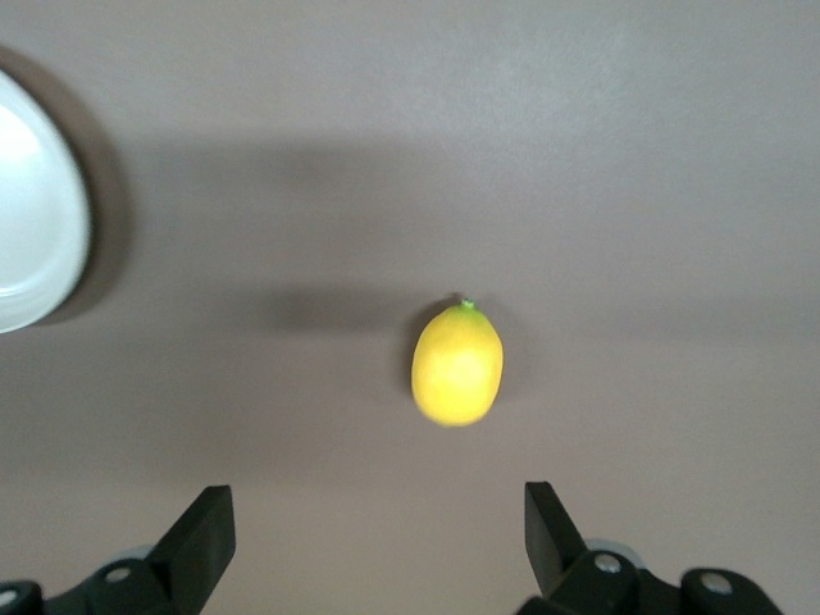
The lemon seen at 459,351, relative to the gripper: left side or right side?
right
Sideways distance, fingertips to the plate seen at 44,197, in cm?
left by 21.5 cm
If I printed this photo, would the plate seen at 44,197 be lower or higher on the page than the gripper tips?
higher
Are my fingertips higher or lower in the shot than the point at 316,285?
lower
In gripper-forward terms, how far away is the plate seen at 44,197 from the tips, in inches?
approx. 6.1 in
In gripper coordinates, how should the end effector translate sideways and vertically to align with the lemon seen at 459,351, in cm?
right by 3.9 cm and up by 2.0 cm
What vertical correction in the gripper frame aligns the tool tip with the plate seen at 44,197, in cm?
up by 11.2 cm
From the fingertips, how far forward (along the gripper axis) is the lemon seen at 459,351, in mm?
approx. 131 mm
